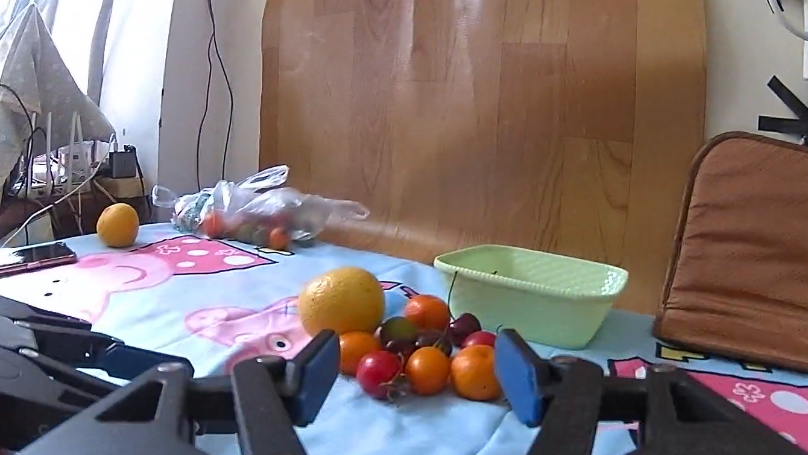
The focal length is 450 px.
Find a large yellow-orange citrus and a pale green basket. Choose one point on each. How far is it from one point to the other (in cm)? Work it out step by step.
Large yellow-orange citrus: at (341, 307), depth ≈ 31.0 cm
Pale green basket: at (532, 295), depth ≈ 35.8 cm
Difference across the image ≈ 14.7 cm
Depth difference = 35.8 - 31.0 = 4.8 cm
Straight-line distance = √(difference across the image² + depth difference²) = √(14.7² + 4.8²) = 15.5 cm
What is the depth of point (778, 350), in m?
0.314
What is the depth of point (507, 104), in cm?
57.0
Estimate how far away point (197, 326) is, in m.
0.336
